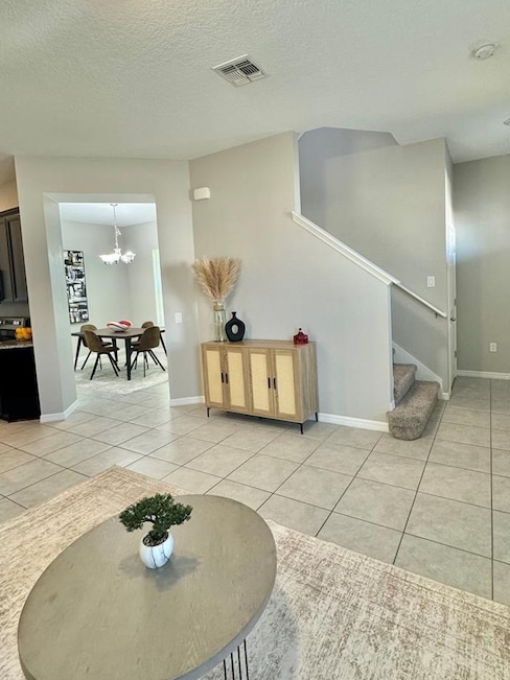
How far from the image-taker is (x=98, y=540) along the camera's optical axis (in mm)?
1606

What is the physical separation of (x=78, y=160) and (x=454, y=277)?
4.86 meters

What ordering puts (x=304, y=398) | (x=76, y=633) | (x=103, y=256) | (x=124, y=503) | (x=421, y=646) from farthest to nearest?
(x=103, y=256) → (x=304, y=398) → (x=124, y=503) → (x=421, y=646) → (x=76, y=633)

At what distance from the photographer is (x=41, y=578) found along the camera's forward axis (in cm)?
144

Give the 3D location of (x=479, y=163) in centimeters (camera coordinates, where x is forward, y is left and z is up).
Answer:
(448, -306, 242)

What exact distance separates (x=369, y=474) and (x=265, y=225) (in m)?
2.61

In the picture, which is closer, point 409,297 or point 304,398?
point 304,398

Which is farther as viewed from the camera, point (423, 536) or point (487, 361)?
point (487, 361)

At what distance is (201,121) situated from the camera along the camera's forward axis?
10.5ft

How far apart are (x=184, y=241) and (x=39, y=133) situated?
1.70 metres

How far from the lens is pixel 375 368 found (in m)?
3.44

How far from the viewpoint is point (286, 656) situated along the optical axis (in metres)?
1.52

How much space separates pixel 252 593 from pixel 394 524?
1.30 m

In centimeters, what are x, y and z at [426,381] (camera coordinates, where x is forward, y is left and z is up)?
(424, -207, -48)

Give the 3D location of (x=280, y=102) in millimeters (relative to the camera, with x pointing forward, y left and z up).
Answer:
(2856, -221, 1998)

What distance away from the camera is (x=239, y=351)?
379 centimetres

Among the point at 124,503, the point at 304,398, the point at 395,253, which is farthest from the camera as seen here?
the point at 395,253

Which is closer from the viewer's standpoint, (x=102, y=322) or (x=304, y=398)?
(x=304, y=398)

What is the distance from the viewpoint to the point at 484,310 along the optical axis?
475 cm

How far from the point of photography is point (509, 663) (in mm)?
1385

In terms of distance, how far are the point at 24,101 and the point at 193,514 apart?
320 centimetres

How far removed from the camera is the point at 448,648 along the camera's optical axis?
147 cm

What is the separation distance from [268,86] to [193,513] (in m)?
2.84
